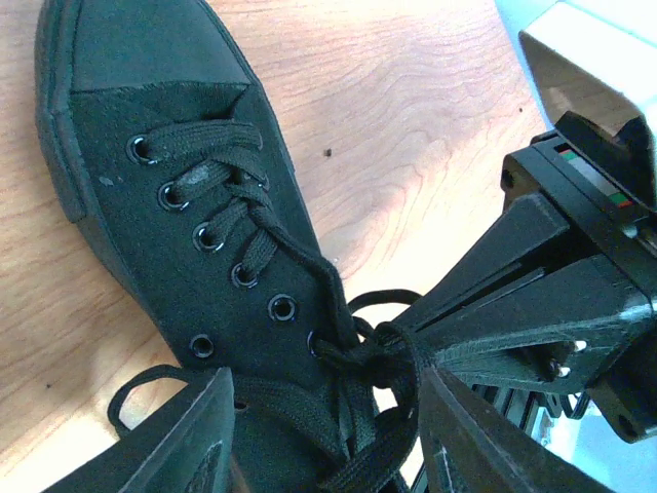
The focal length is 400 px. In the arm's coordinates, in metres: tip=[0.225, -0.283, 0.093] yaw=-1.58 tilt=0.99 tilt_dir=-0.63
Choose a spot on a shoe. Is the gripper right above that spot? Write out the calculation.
Shoe: at (162, 146)
Going straight down, the gripper lands at: (258, 390)
Error right in the picture ≈ -0.035 m
Error up in the picture ≈ 0.070 m
Picture right, in the arm's axes = (cos(yaw), sin(yaw)) = (cos(-1.58), sin(-1.58)) = (-0.009, -1.000)
Picture up, in the arm's axes = (-sin(yaw), cos(yaw)) = (1.000, -0.009)
Move = error right × picture right + error up × picture up = -0.035 × (-0.009, -1.000) + 0.070 × (1.000, -0.009) = (0.070, 0.034) m
Goal = tip + move = (0.225, -0.283) + (0.070, 0.034) = (0.295, -0.249) m
Distance to move = √(0.070² + 0.034²) = 0.078 m
Lined up (within 0.02 m)? 0.078 ≥ 0.02, so no
